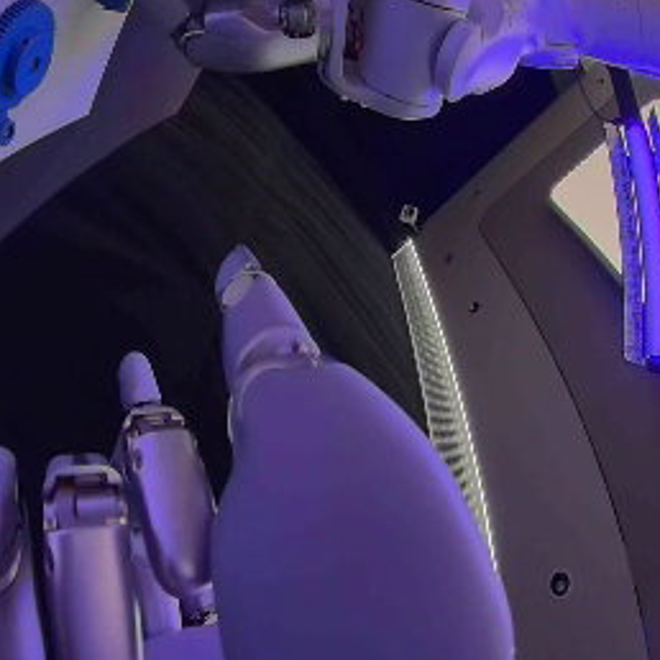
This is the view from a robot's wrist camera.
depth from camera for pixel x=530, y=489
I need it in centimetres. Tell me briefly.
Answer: The depth of pixel x=530, y=489 is 133.1 cm.
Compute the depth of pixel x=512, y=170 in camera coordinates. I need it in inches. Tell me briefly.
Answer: The estimated depth of pixel x=512, y=170 from the camera is 97.1 in.
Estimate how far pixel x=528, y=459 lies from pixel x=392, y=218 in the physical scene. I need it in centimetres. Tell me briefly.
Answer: Between pixel x=392, y=218 and pixel x=528, y=459, the distance is 178.0 cm.
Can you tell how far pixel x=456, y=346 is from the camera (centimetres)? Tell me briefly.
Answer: From where the picture was taken, pixel x=456, y=346 is about 199.8 cm away.
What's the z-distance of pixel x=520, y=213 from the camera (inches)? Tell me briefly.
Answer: The z-distance from the camera to pixel x=520, y=213 is 86.8 in.
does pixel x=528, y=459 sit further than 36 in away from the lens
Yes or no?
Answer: Yes.
